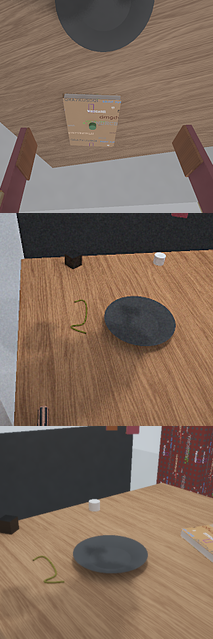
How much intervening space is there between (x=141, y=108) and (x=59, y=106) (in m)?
0.230

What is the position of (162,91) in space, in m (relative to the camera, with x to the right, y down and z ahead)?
(0.140, -0.038, 0.437)

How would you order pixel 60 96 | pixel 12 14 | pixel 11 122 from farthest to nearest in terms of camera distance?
pixel 11 122, pixel 60 96, pixel 12 14

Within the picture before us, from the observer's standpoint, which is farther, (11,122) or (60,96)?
(11,122)

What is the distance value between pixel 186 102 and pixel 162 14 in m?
0.245

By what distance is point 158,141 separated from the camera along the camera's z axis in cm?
59.2

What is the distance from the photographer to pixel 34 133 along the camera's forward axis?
558mm

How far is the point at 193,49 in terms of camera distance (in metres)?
0.361

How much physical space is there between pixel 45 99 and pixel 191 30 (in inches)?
14.46

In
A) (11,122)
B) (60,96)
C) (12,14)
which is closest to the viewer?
(12,14)

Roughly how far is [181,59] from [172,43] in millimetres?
46

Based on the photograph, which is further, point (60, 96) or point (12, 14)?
point (60, 96)

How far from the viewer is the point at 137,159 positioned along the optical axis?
2552 millimetres

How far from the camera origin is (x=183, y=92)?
0.441 metres

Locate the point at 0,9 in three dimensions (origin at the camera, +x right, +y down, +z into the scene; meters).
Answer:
(-0.194, -0.177, 0.296)

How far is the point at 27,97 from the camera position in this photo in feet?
1.466

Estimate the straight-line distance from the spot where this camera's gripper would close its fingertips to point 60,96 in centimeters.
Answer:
35.3

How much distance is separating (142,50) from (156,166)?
2667 millimetres

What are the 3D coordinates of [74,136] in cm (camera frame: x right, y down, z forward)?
(-10.5, 9.7, 53.9)

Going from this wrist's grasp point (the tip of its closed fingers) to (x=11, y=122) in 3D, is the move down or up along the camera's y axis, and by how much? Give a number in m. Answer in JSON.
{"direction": "down", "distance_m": 0.031}

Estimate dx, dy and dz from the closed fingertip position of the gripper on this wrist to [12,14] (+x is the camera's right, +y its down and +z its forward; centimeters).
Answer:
(-17.2, -19.1, 18.5)

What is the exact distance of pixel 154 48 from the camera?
1.174ft

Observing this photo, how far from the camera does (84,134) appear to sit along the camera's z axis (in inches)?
20.88

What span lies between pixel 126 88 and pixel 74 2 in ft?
0.725

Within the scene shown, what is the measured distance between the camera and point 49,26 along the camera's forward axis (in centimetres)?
32.0
